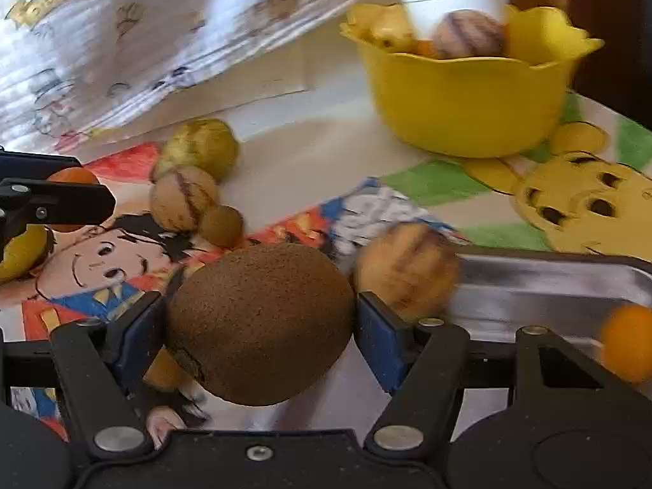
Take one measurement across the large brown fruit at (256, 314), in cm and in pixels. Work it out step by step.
Real size: about 4.4 cm
Endpoints: (215, 262), (311, 382)
Apparent size = sqrt((311 - 215)^2 + (382 - 262)^2) = 154 px
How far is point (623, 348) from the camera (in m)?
0.15
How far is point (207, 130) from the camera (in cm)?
35.9
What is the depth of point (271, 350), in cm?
12.0
